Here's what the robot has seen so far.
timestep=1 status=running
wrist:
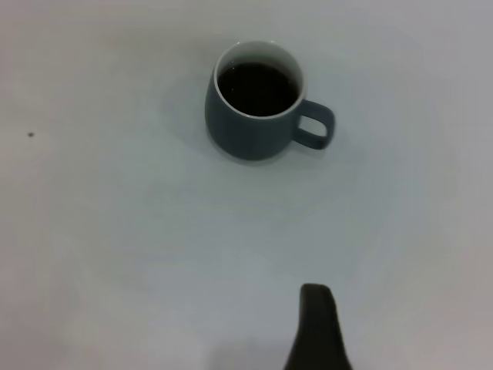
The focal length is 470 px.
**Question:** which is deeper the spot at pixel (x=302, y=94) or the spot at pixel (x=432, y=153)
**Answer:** The spot at pixel (x=432, y=153)

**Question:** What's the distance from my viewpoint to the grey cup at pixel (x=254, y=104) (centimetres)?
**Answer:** 44.6 centimeters

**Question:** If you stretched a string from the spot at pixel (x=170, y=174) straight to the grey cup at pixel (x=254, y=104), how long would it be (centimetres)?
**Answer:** 10.5 centimeters

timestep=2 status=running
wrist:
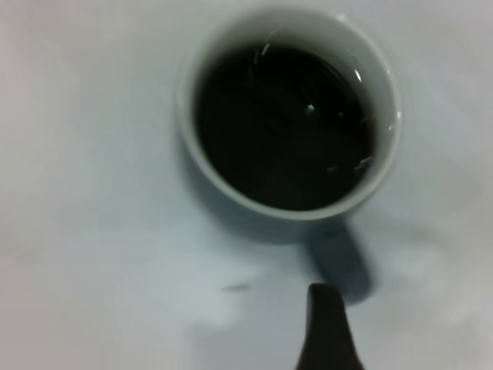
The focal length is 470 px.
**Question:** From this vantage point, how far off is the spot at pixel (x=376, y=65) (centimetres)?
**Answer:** 27.2 centimeters

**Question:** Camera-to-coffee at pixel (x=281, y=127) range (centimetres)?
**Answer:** 27.1 centimeters

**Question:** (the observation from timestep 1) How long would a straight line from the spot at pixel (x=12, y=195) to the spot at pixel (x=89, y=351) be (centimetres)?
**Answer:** 15.8 centimeters

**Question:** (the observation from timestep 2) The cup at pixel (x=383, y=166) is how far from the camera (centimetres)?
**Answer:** 26.6 centimeters

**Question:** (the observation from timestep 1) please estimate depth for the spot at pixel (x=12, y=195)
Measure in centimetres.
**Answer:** 42.9 centimeters

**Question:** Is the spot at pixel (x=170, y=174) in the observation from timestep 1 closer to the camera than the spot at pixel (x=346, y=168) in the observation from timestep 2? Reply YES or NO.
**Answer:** NO

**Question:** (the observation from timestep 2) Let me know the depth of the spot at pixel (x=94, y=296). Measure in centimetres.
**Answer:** 25.3 centimeters

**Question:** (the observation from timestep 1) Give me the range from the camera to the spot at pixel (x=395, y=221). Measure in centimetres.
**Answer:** 45.8 centimeters

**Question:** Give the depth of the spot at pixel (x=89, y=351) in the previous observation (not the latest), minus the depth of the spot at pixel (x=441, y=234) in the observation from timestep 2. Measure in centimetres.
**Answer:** 12.8 centimeters

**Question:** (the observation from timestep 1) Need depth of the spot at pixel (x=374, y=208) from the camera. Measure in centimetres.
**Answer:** 46.1 centimeters

